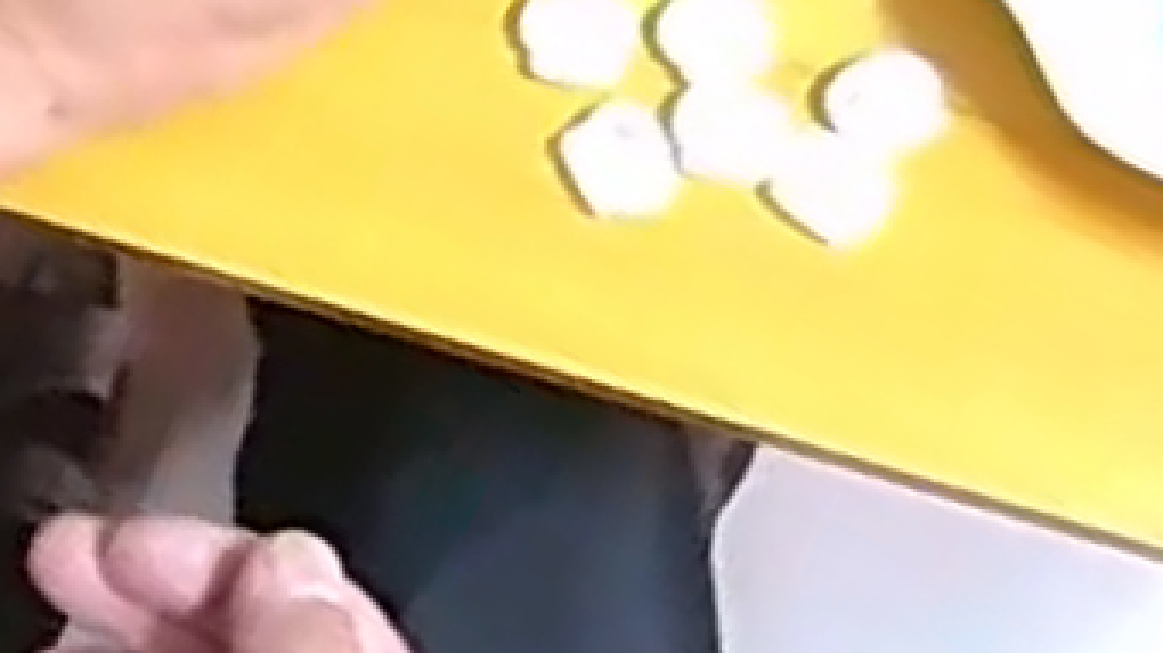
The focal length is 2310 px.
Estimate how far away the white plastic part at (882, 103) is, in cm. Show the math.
Edges: (818, 105), (947, 105)
Physical size ~ 2.6 cm
Size in the image = 947 - 818 = 129 px
Depth = focal length * physical size / size in the image = 2310 * 2.6 / 129 = 46.6 cm
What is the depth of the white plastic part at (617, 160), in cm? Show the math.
Edges: (554, 160), (678, 161)
Physical size ~ 2.5 cm
Size in the image = sqrt((678 - 554)**2 + (161 - 160)**2) = 124 px
Depth = focal length * physical size / size in the image = 2310 * 2.5 / 124 = 46.6 cm
